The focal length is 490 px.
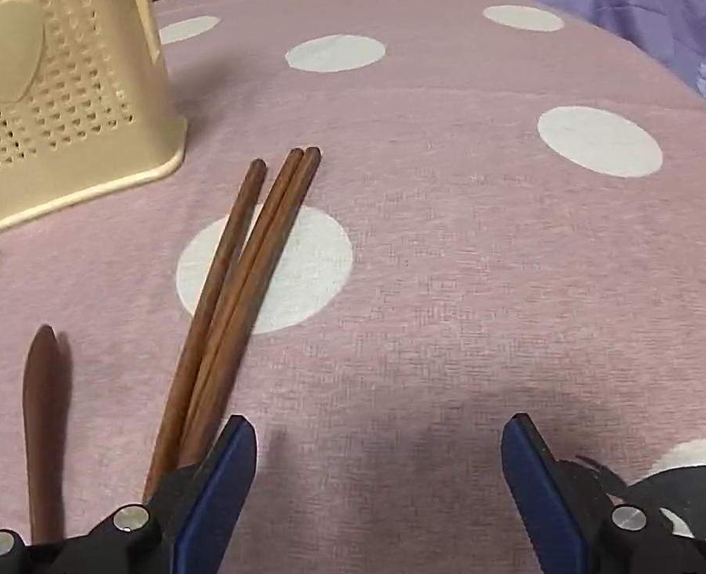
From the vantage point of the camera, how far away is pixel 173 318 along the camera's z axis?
17.7 cm

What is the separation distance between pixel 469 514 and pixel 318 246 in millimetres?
117

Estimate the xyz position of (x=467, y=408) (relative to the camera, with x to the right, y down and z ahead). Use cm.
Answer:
(3.5, 3.8, 14.4)

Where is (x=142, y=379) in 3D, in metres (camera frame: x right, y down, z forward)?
(-0.076, 0.033, 0.161)

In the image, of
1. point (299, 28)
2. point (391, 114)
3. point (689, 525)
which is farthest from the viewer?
point (299, 28)

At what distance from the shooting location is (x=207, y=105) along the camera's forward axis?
0.29 metres

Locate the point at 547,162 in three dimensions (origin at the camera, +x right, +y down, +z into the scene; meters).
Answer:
(0.095, -0.062, 0.220)

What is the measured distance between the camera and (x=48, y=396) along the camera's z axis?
5.97 inches

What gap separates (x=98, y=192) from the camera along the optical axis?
234 mm

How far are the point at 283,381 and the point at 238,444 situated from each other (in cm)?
5.0

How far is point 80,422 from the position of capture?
0.494 feet

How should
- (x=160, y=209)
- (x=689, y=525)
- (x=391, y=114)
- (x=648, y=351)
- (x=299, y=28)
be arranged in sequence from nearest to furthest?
(x=689, y=525) < (x=648, y=351) < (x=160, y=209) < (x=391, y=114) < (x=299, y=28)

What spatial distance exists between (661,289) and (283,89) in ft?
0.80

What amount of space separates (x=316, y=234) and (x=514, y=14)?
12.63 inches

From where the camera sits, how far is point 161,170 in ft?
0.78

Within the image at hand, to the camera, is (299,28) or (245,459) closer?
(245,459)

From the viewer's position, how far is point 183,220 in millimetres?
214

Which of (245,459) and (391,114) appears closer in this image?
(245,459)

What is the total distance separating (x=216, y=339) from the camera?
0.537 ft

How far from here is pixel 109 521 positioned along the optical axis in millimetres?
72

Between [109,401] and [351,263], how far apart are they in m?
0.11

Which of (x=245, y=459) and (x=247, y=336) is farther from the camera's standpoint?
(x=247, y=336)

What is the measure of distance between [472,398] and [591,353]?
4.6 cm
